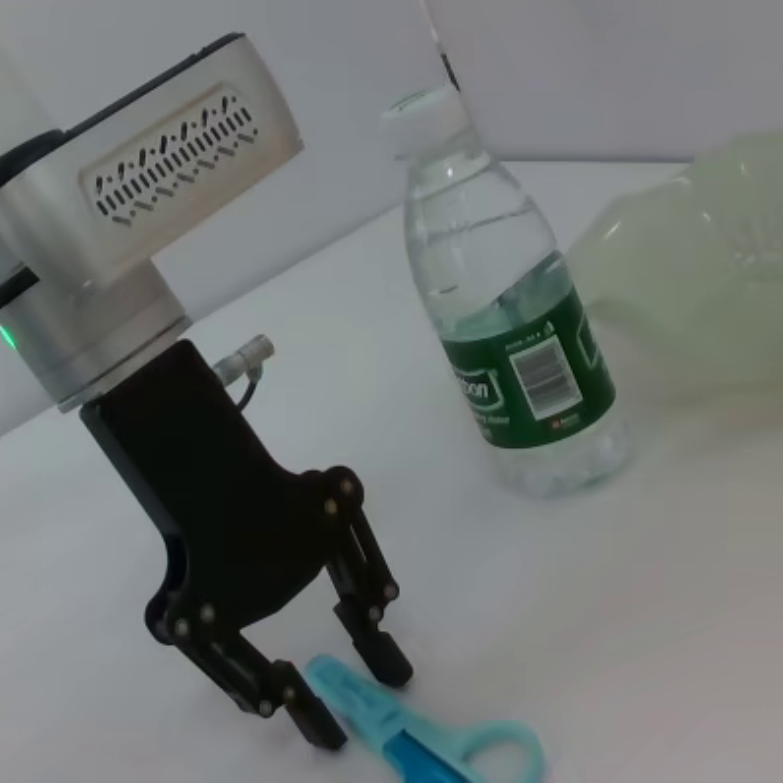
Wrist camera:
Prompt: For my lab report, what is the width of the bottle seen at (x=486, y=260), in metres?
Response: Around 0.057 metres

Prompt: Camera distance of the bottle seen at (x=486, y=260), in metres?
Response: Around 0.475 metres

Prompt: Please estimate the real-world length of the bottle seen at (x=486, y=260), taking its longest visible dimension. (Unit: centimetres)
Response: Around 17.8 centimetres

